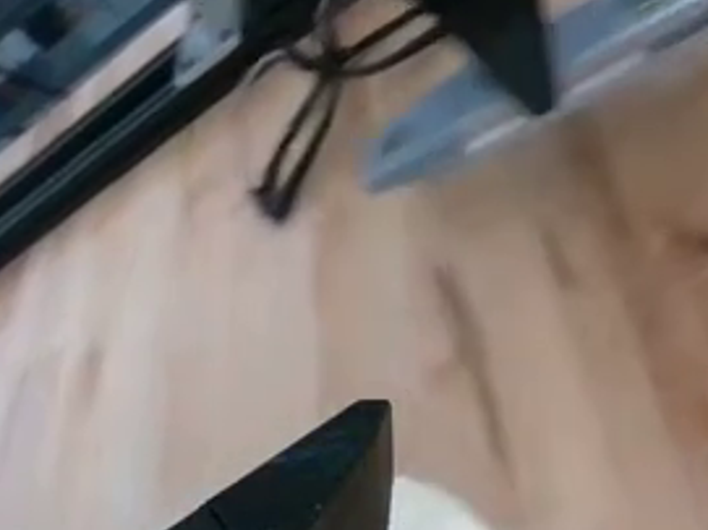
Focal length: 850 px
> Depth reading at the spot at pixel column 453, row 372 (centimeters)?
28.1 centimetres
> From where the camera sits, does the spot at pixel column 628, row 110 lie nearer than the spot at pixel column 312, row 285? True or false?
True
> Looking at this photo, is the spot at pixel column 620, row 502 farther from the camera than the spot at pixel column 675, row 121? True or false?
False
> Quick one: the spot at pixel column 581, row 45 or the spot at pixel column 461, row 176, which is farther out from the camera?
The spot at pixel column 461, row 176
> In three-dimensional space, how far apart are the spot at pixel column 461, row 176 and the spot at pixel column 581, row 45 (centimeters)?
8.9 centimetres
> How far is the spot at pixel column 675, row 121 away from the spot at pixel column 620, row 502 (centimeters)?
13.2 centimetres
